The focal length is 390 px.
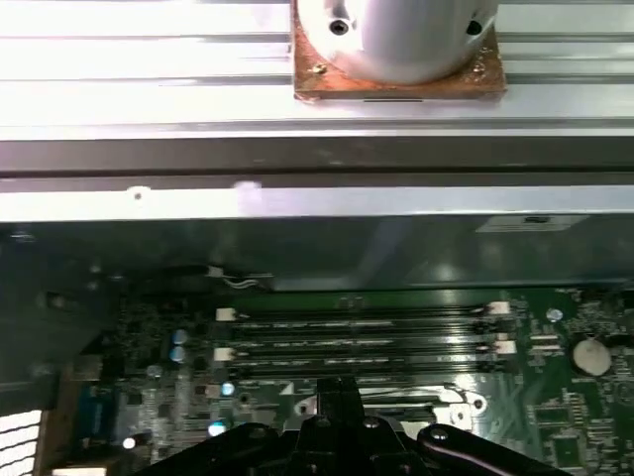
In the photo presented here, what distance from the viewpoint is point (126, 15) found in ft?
0.991

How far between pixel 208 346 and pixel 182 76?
0.198 m

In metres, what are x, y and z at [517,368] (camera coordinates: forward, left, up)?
(0.219, -0.114, -0.071)

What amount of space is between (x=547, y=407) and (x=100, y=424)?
0.781ft

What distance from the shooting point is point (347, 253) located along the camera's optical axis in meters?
0.159

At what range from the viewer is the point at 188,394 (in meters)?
0.211

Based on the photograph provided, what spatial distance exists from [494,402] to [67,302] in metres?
0.213

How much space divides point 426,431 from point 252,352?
0.125 meters

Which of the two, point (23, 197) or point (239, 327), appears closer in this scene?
point (23, 197)

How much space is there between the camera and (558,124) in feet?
0.926

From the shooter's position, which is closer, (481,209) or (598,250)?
(481,209)

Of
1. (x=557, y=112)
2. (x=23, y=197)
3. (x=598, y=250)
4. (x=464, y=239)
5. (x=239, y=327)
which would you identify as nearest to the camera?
(x=23, y=197)

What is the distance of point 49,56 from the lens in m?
0.290

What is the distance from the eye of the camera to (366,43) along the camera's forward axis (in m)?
0.265

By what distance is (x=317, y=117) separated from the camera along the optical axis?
28.2cm

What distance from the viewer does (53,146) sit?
8.6 cm

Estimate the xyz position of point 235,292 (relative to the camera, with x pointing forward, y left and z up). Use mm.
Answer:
(223, 45, -28)

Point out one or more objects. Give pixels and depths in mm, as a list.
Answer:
- green board (555,407): 213 mm
